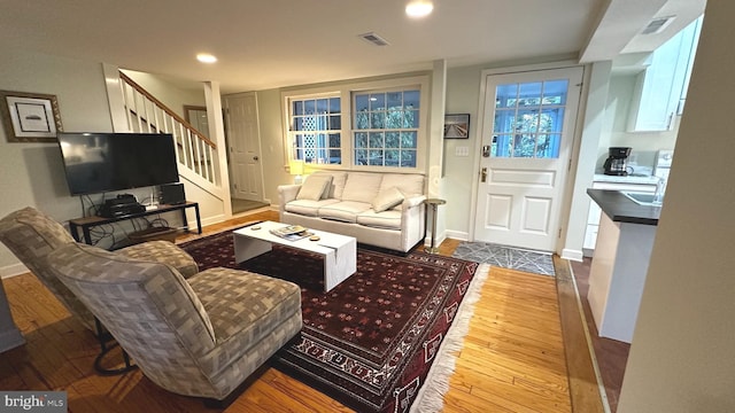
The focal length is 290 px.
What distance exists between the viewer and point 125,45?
2.73m

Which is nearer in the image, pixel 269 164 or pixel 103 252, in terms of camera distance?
pixel 103 252

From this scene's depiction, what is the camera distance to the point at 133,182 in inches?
138

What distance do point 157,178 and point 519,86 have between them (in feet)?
14.8

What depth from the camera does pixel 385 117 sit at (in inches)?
165

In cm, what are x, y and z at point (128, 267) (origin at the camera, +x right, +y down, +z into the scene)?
(-87, 22, 106)

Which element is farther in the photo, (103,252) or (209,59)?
(209,59)

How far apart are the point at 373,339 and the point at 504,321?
1.00 metres

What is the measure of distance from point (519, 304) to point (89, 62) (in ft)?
16.5

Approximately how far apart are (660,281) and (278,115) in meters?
5.28

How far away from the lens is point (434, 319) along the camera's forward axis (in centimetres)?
217

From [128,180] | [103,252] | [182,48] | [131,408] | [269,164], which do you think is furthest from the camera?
[269,164]

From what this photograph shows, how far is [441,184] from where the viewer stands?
3676mm

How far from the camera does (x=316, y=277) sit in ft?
9.22

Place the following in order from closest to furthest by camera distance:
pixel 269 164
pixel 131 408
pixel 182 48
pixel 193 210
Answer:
1. pixel 131 408
2. pixel 182 48
3. pixel 193 210
4. pixel 269 164

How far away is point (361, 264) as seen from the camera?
3.08 metres

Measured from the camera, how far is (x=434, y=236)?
3570mm

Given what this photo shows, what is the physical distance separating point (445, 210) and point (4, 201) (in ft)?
15.4

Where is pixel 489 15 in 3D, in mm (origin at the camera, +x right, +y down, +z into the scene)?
(878, -1373, 2104)

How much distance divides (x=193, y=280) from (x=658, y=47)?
4401 millimetres

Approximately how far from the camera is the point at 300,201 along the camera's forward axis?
13.6ft

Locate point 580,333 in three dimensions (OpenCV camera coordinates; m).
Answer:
(1.49, 0.89, 2.05)

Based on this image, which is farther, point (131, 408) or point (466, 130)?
point (466, 130)
